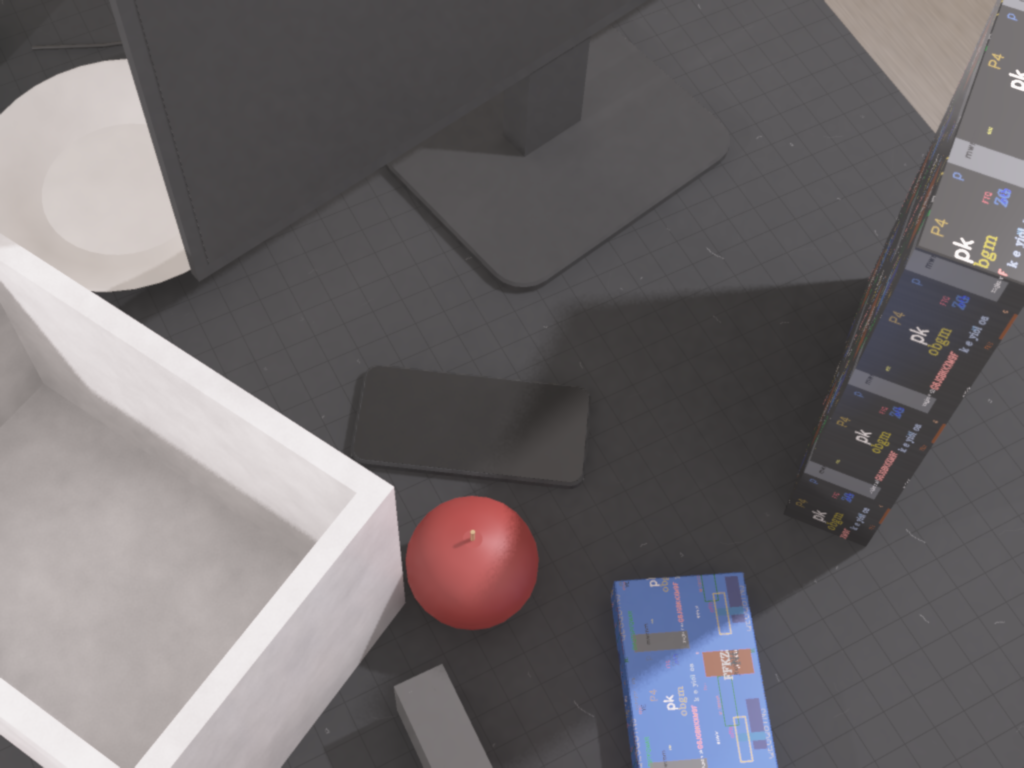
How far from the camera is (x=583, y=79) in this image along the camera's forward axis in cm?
100.5

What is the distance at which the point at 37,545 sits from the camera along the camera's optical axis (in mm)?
877

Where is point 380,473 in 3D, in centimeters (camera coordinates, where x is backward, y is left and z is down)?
(-91.2, 8.5, 5.8)

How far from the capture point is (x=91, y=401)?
895mm

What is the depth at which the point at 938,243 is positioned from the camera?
643mm

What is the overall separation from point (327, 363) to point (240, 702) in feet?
1.024

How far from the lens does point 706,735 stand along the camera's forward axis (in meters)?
0.810

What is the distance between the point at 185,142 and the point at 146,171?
0.957 feet

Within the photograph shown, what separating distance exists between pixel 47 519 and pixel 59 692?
0.114 metres

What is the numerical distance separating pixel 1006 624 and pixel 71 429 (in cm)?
60.8

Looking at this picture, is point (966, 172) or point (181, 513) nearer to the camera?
point (966, 172)

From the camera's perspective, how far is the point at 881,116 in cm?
107.1

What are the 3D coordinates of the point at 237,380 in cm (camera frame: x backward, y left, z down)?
(-94.2, 18.4, -0.2)

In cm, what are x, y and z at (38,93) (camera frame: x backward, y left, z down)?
(-102.6, 34.5, -21.2)

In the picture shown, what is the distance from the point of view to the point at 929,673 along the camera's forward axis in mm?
859

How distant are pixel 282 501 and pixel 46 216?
12.96 inches

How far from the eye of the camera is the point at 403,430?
91.9cm

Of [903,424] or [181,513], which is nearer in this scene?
[903,424]

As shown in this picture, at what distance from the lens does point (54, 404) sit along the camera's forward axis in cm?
92.6

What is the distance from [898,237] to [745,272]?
0.615ft

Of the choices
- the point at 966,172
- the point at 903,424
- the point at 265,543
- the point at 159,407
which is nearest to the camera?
the point at 966,172

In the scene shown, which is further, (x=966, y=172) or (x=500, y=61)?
(x=500, y=61)

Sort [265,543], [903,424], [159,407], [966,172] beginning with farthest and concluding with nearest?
[265,543], [159,407], [903,424], [966,172]
